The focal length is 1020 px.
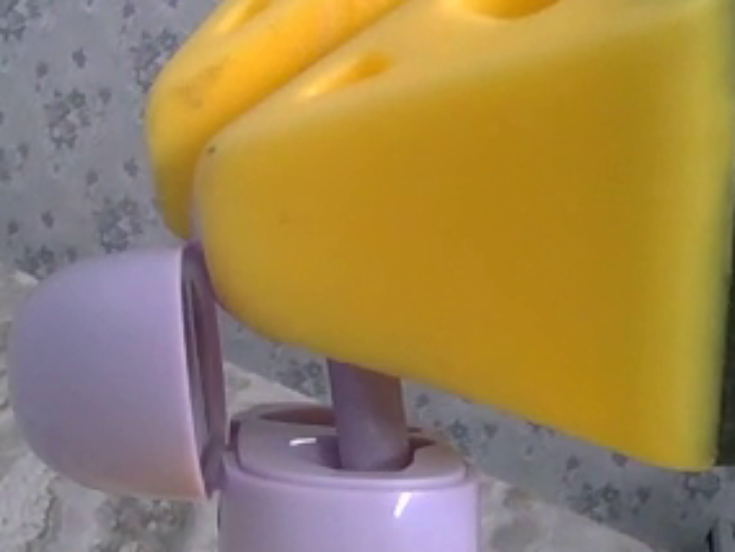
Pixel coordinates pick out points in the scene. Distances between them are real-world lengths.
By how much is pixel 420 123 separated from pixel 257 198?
0.045 feet

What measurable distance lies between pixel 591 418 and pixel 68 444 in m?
0.039

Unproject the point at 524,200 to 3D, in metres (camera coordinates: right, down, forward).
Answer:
(0.009, -0.004, 0.061)

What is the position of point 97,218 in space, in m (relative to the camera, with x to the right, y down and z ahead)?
(-0.205, -0.043, 0.757)

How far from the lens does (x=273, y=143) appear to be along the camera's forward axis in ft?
0.224

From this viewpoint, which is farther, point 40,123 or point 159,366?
point 40,123

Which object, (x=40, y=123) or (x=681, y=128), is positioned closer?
(x=681, y=128)

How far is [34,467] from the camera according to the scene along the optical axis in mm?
528

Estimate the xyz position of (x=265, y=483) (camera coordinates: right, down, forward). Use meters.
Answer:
(-0.007, 0.015, 0.073)

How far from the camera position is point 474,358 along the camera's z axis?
0.066 meters

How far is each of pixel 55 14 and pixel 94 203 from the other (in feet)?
0.455

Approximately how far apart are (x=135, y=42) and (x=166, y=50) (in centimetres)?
2.4

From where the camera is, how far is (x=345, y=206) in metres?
0.067

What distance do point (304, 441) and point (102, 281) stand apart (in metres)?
0.020

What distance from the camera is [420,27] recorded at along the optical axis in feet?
0.225

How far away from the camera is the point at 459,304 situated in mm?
66

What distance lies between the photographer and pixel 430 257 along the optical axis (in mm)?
65

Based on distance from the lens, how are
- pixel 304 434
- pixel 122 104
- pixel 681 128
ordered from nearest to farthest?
pixel 681 128, pixel 304 434, pixel 122 104

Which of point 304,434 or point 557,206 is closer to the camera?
point 557,206

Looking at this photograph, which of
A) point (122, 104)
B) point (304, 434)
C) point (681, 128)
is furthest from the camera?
point (122, 104)

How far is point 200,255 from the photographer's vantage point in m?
0.076

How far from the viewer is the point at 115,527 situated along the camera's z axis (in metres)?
0.509
